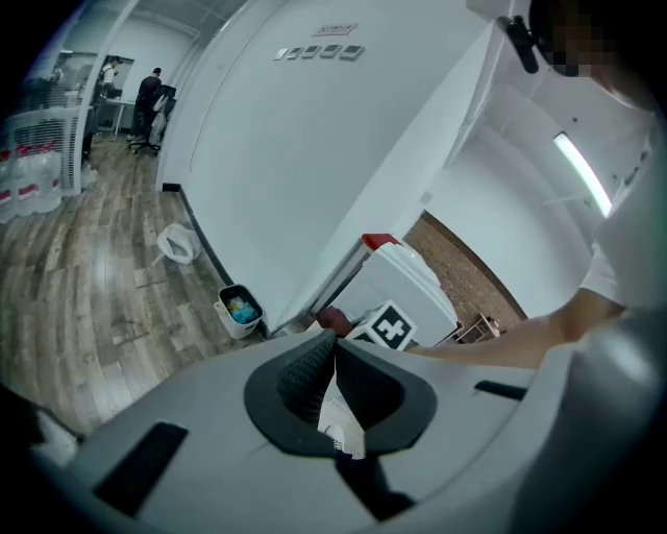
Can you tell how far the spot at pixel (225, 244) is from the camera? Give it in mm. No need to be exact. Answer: 876 millimetres or so.
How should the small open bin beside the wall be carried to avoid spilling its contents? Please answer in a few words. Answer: Keep it level and upright.
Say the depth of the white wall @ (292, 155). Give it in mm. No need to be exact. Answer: It's 556 millimetres away.
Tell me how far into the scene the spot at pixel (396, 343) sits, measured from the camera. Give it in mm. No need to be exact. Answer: The camera is 200 millimetres from the spot at pixel (396, 343).
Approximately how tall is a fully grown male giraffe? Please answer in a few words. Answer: About five to six metres.
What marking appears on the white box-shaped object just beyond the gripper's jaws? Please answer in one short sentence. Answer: It bears a black square containing a blocky white pattern resembling a cross.
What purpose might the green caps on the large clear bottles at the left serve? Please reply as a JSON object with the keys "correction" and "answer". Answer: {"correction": "The caps on the large clear bottles are red, not green.", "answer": "They most likely seal the bottles."}
